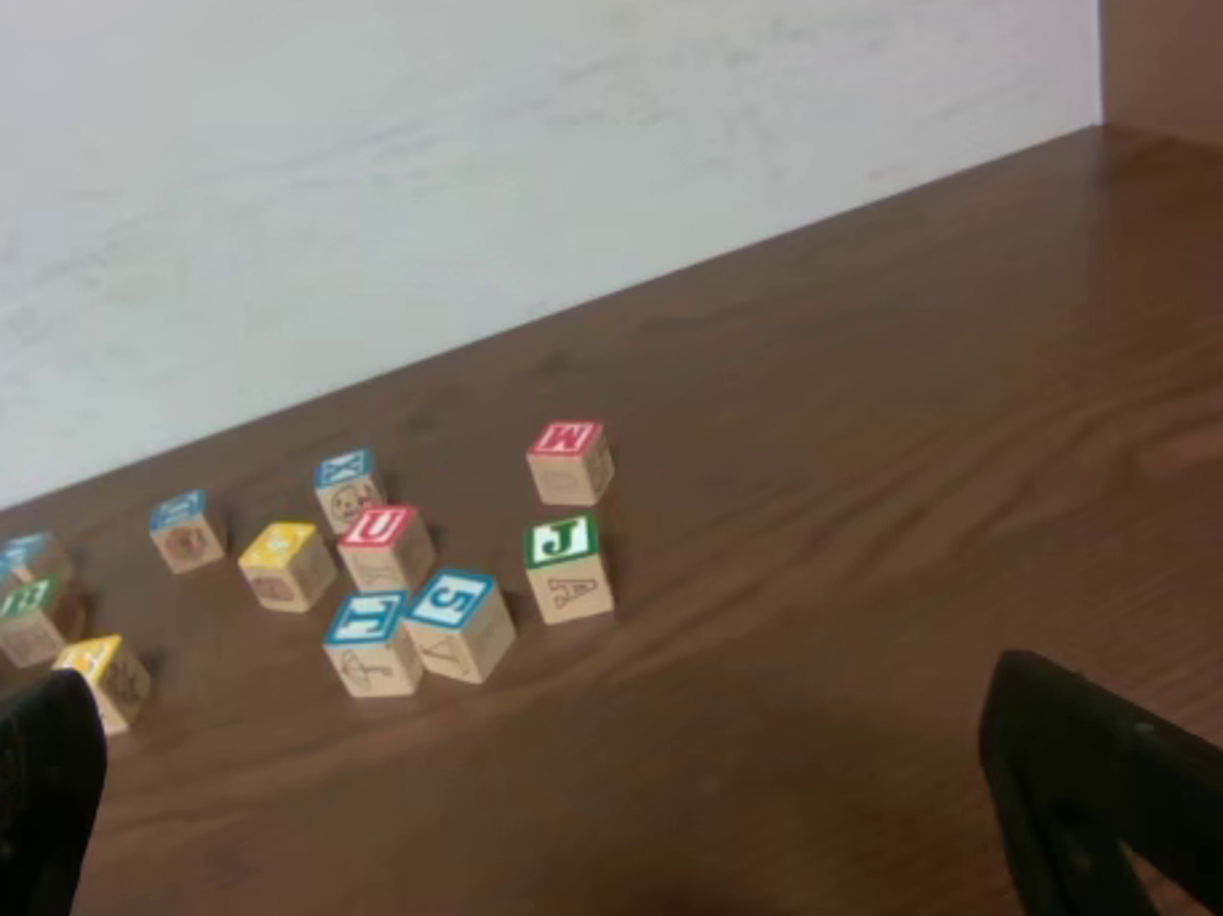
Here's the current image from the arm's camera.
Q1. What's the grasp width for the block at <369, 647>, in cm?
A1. 3.3

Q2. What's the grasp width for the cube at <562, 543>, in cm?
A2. 3.0

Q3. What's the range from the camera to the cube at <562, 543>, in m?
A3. 0.352

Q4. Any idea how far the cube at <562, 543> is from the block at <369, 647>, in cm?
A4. 8.6

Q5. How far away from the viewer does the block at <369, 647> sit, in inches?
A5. 13.2

